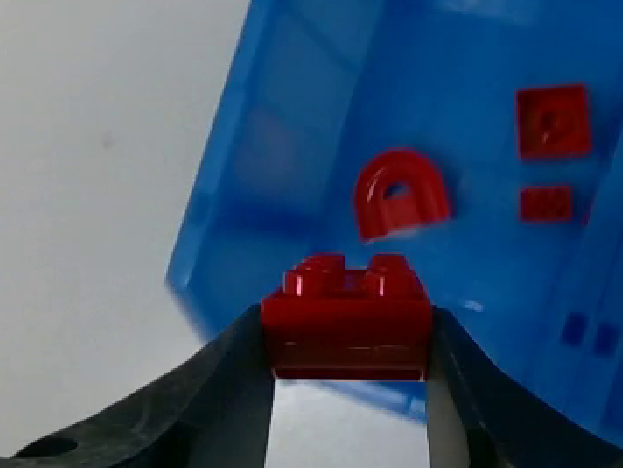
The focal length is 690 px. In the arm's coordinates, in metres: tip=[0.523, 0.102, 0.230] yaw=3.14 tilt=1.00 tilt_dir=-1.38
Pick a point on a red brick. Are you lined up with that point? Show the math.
Red brick: at (347, 316)
Spot straight below the gripper: (348, 325)
Offset right in the picture ~ 0.007 m
Offset up in the picture ~ 0.002 m
Picture right, in the arm's axes = (cos(yaw), sin(yaw)) = (cos(3.14), sin(3.14)) = (-1.000, 0.002)
Picture up, in the arm's axes = (-sin(yaw), cos(yaw)) = (-0.002, -1.000)
Move = offset right * picture right + offset up * picture up = 0.007 * (-1.000, 0.002) + 0.002 * (-0.002, -1.000) = (-0.007, -0.002) m
New position = tip + move = (0.523, 0.102) + (-0.007, -0.002) = (0.516, 0.100) m
Distance to move = sqrt((-0.007)**2 + (-0.002)**2) = 0.007 m
Lined up (within 0.02 m)? 0.007 < 0.02, so yes
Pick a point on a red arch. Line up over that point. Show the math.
Red arch: at (401, 193)
Spot straight below the gripper: (348, 325)
Offset right in the picture ~ -0.036 m, after correcting for the viewing angle (in raw pixels, the point is right of the landing spot)
Offset up in the picture ~ 0.059 m
Picture right, in the arm's axes = (cos(yaw), sin(yaw)) = (cos(3.14), sin(3.14)) = (-1.000, 0.002)
Picture up, in the arm's axes = (-sin(yaw), cos(yaw)) = (-0.002, -1.000)
Move = offset right * picture right + offset up * picture up = -0.036 * (-1.000, 0.002) + 0.059 * (-0.002, -1.000) = (0.036, -0.059) m
New position = tip + move = (0.523, 0.102) + (0.036, -0.059) = (0.559, 0.043) m
Distance to move = sqrt(0.036**2 + (-0.059)**2) = 0.069 m
Already lined up (within 0.02 m)? 0.069 >= 0.02, so no
